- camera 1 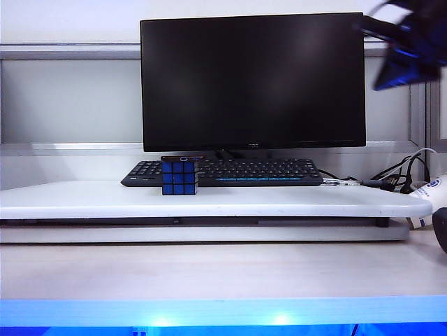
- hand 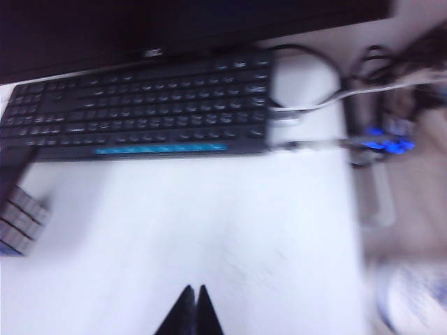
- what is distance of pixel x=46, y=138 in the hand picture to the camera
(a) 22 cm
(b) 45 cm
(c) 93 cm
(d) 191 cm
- b
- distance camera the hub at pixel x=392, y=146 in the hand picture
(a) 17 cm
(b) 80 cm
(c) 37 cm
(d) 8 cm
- c
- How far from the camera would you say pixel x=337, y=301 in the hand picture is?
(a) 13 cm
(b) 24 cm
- b
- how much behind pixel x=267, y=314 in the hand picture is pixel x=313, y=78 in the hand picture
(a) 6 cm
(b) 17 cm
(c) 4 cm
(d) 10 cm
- b
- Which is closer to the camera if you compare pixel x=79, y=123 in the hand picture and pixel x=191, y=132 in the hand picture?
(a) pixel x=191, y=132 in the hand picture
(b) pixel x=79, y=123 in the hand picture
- a
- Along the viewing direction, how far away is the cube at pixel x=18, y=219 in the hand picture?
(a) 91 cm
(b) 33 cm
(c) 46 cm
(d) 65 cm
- b
